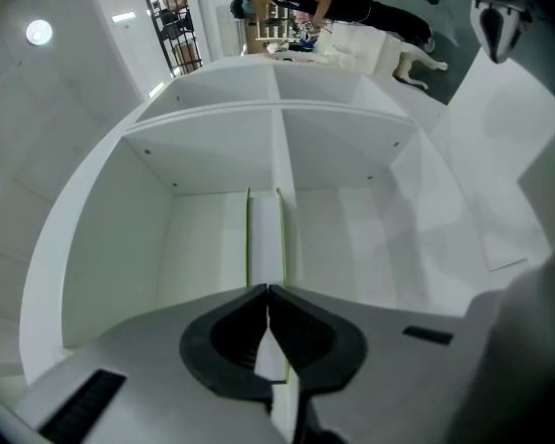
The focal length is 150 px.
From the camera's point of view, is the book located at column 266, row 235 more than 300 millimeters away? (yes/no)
no

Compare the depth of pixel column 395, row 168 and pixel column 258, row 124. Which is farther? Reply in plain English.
Pixel column 395, row 168 is the more distant one.

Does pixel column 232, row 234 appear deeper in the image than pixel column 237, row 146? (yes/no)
yes

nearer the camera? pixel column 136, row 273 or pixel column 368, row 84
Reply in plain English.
Pixel column 136, row 273 is the nearer one.

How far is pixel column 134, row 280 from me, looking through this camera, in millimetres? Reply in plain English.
Pixel column 134, row 280 sits about 237 millimeters away.

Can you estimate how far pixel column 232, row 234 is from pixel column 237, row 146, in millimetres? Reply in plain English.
About 216 millimeters apart.

